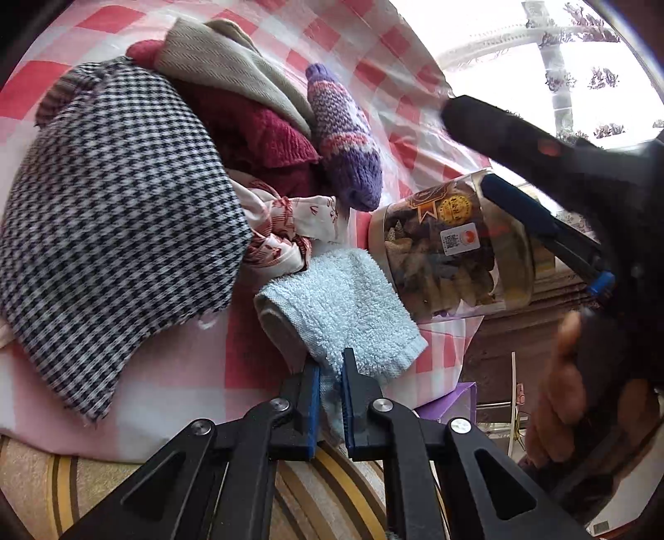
Guess how far the spot at (253, 89) is from the lens. (in mm) Just the number. -> 92
Guess how far the spot at (187, 322) is from the lens. (in mm) Just the number. -> 104
Guess how far the spot at (419, 106) is from the lens. (in mm) Just the number. -> 396
Guess how far the spot at (141, 269) is from the lens. (in mm) Just the number. -> 66
Guess how far the spot at (147, 165) is from the lens. (in mm) Just the number. -> 60
Guess how far the spot at (510, 212) is from the lens. (in mm) Just the number. -> 128
the depth at the spot at (495, 186) in mm? Just the number. -> 129
